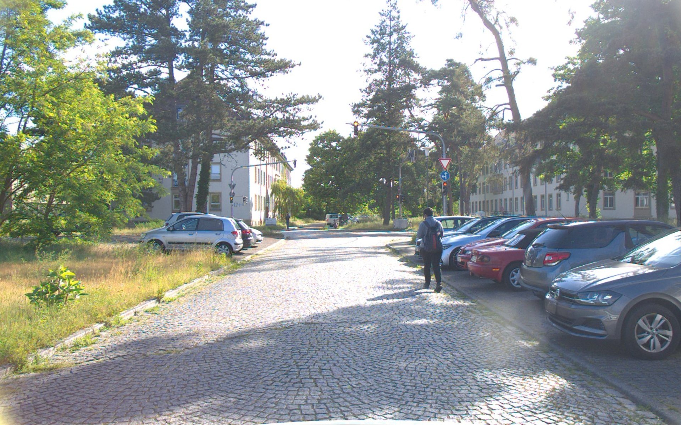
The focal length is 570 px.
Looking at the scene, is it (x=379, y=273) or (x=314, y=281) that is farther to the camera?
(x=379, y=273)

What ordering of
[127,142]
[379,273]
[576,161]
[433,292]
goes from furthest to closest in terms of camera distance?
[576,161] → [127,142] → [379,273] → [433,292]

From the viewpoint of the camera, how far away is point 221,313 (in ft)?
29.9

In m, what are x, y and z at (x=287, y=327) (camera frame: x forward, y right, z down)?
(7.96, -0.81, 1.57)

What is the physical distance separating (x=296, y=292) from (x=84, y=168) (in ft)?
46.3

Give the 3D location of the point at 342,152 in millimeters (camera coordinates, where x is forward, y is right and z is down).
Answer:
(78569, -541, -7418)

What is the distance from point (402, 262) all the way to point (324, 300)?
9.55 metres

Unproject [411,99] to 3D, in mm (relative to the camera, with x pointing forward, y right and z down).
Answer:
(67364, 7653, -12274)

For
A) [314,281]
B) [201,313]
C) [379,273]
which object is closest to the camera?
[201,313]

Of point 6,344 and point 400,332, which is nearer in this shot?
point 6,344

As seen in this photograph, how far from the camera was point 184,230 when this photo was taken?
68.9 ft

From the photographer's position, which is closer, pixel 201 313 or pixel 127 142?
pixel 201 313

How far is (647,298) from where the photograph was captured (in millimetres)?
6333

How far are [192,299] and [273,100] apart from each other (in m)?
35.8

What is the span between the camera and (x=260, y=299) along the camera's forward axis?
10573 mm

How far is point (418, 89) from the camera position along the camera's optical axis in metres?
62.7

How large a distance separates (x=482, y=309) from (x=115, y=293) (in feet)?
21.6

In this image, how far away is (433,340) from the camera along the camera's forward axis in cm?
714

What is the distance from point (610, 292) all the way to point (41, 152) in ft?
67.7

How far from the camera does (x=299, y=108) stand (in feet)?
143

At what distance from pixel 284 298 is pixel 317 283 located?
93.6 inches

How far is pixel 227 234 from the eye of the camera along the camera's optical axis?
20.9m

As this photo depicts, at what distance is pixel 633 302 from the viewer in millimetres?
6337
